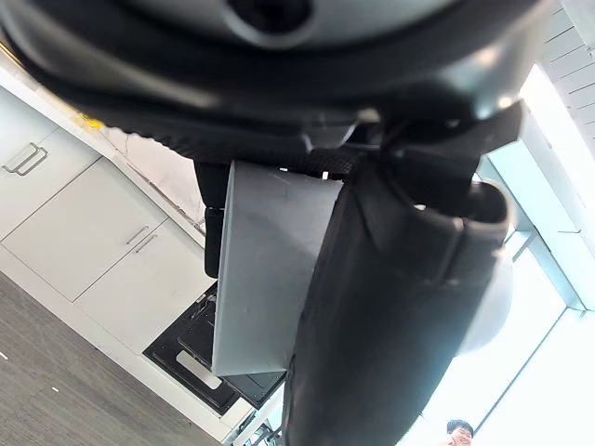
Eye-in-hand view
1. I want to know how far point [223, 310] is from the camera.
3.5 in
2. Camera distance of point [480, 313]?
4.2 in
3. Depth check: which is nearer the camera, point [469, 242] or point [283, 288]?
Point [469, 242]
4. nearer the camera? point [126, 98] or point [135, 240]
Point [126, 98]
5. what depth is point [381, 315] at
2.1 in
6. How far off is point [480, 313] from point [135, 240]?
64.0 in
